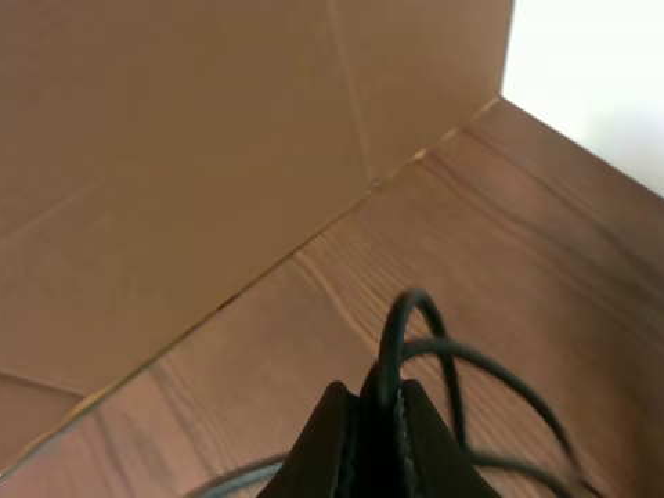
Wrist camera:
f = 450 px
What's the depth of point (137, 252) in this frame? Measure in cm. Answer: 41.3 centimetres
What's the depth of point (426, 105) in this frame? Measure in cm. Answer: 51.2 centimetres
What's the depth of point (233, 244) in this frame? Measure in cm. Answer: 47.4 centimetres
